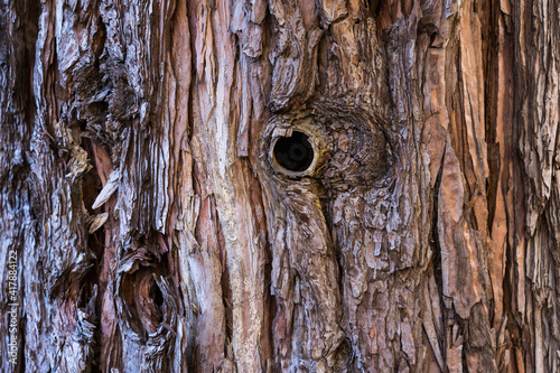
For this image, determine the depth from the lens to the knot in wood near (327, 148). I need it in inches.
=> 21.7 inches.
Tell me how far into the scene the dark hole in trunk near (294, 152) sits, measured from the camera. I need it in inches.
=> 22.4 inches.
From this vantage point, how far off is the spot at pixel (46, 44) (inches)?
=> 26.3 inches.
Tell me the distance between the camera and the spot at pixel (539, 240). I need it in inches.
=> 22.9 inches.
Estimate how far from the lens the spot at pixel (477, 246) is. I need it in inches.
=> 21.6 inches.
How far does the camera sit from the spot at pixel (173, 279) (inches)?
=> 24.1 inches.
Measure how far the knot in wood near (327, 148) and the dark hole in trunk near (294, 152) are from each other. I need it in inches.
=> 1.5 inches.
